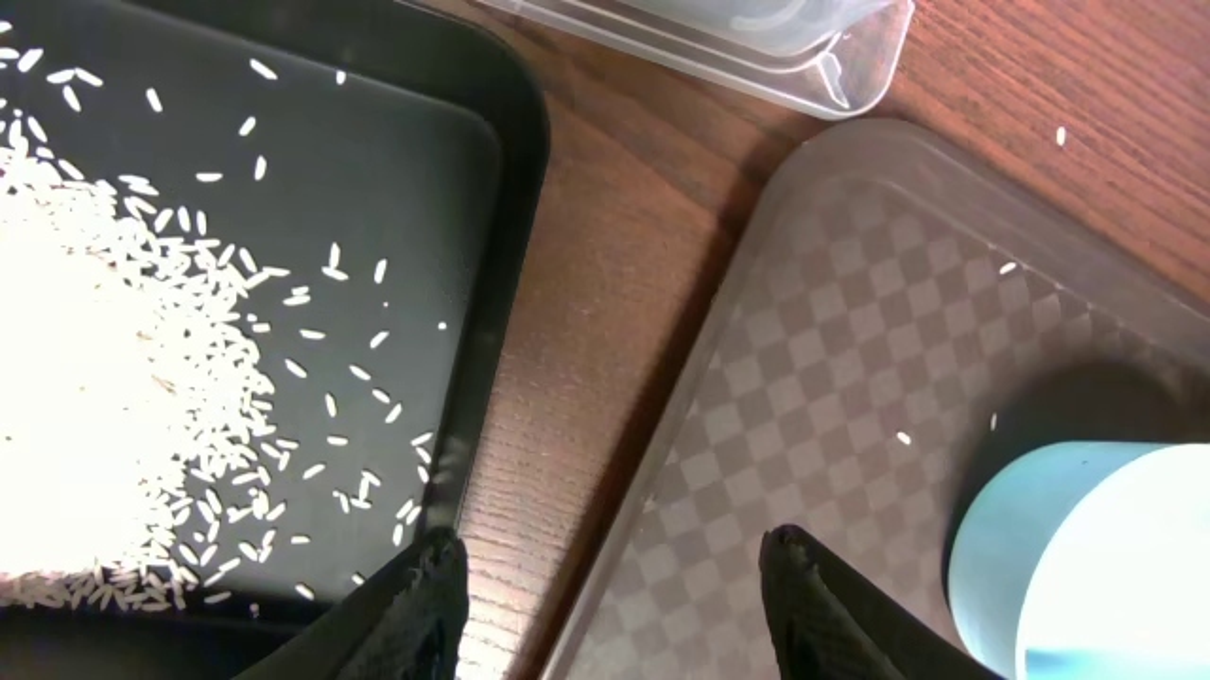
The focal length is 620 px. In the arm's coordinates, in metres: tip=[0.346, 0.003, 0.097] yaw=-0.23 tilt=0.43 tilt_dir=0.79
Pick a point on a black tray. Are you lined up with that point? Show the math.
Black tray: pixel (405, 150)
Where the gripper would land: (529, 415)
Gap right in the picture ≈ -0.036 m
Gap up in the picture ≈ 0.081 m
Picture right, in the arm's axes = (cos(yaw), sin(yaw)) = (cos(-0.23), sin(-0.23)) = (0.974, -0.228)
Picture up, in the arm's axes = (-sin(yaw), cos(yaw)) = (0.228, 0.974)
Move = gap right × picture right + gap up × picture up = -0.036 × (0.974, -0.228) + 0.081 × (0.228, 0.974) = (-0.017, 0.087) m
Target = tip + move = (0.346, 0.003) + (-0.017, 0.087) = (0.329, 0.090) m
Length of the move = √((-0.017)² + 0.087²) = 0.089 m
Lined up (within 0.02 m)? 0.089 ≥ 0.02, so no
